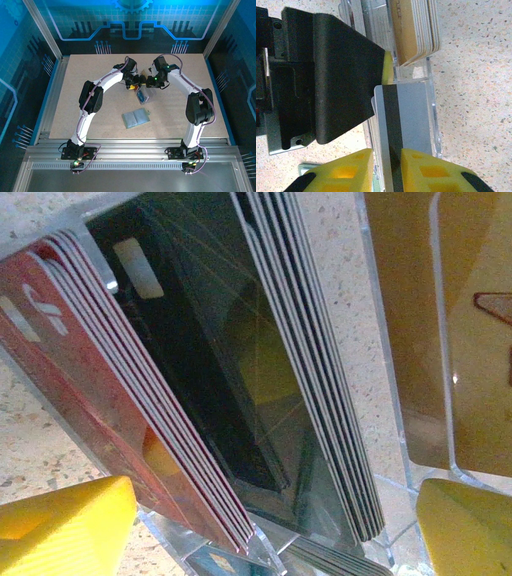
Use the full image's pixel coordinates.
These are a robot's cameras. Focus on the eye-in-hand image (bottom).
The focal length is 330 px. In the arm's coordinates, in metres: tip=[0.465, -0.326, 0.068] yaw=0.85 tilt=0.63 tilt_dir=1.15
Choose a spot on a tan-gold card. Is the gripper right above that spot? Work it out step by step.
Tan-gold card: at (494, 297)
Where the gripper would land: (202, 426)
Offset right in the picture: about 0.026 m
Offset up in the picture: about 0.055 m
Picture right, in the arm's axes = (cos(yaw), sin(yaw)) = (cos(0.85), sin(0.85)) = (0.660, 0.751)
Picture up, in the arm's axes = (-sin(yaw), cos(yaw)) = (-0.751, 0.660)
Move = offset right * picture right + offset up * picture up = 0.026 * (0.660, 0.751) + 0.055 * (-0.751, 0.660) = (-0.024, 0.056) m
New position = tip + move = (0.465, -0.326) + (-0.024, 0.056) = (0.441, -0.270) m
Length of the move = sqrt((-0.024)^2 + 0.056^2) = 0.061 m
Lined up (within 0.02 m)? 0.061 >= 0.02, so no
